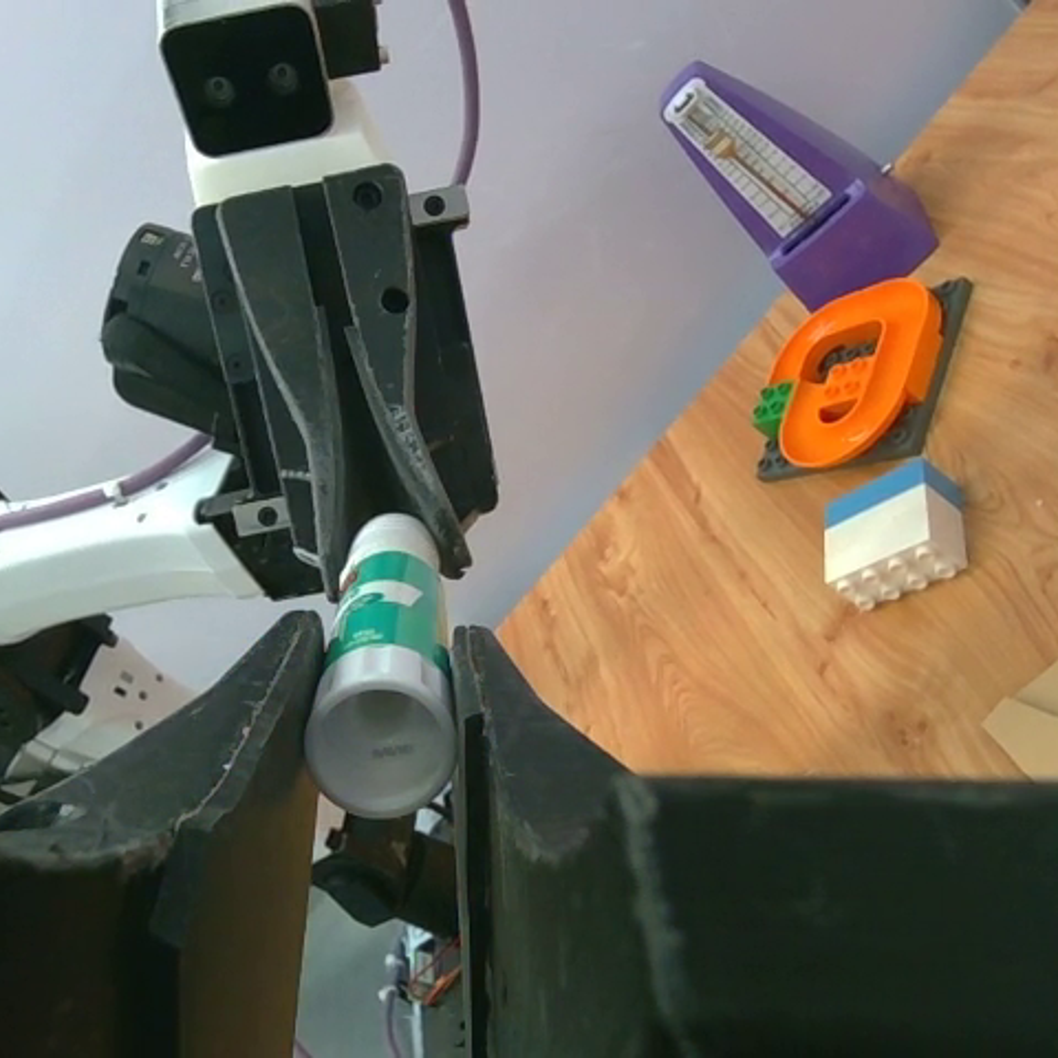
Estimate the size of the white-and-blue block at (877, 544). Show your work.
Real span ≈ 7.8 cm
Edge pixels: (825, 571), (961, 503)
Span in the image = √((961 - 825)² + (571 - 503)²) = 152 px
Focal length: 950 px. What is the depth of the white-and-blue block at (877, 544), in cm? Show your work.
Distance from the camera = focal length × real span / span in the image = 950 × 7.8 / 152 = 48.8 cm
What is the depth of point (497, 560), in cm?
92.4
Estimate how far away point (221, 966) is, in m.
0.076
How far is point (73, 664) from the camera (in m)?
0.547
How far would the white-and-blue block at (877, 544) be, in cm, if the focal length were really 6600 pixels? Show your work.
Distance from the camera = focal length × real span / span in the image = 6600 × 7.8 / 152 = 338.7 cm
